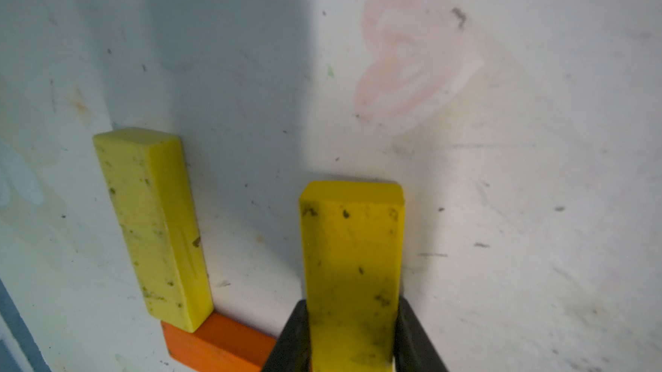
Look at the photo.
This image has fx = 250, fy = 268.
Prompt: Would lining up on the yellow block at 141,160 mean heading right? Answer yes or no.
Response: No.

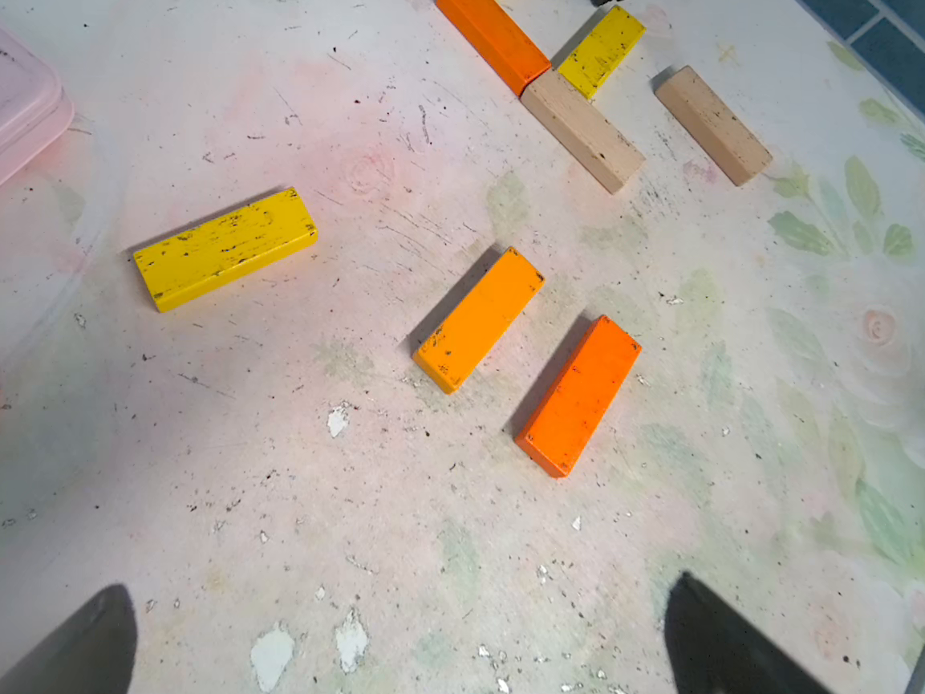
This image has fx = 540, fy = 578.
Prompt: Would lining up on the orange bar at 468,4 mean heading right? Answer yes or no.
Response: Yes.

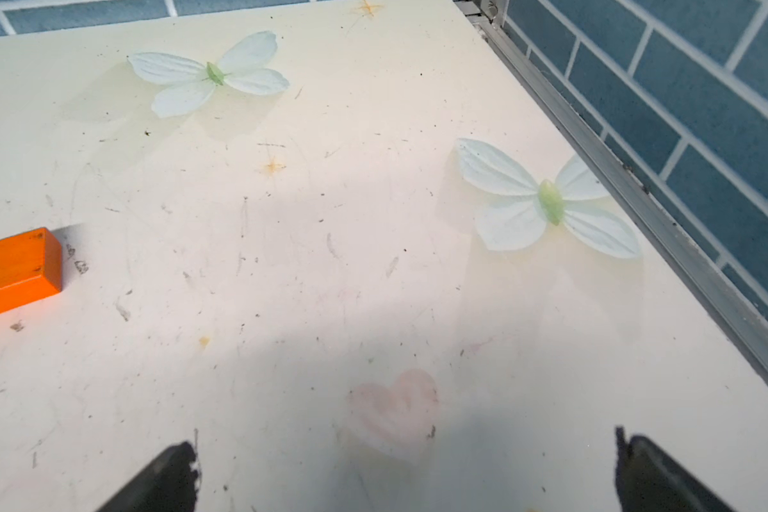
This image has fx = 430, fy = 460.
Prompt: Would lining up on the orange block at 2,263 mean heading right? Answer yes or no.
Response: No.

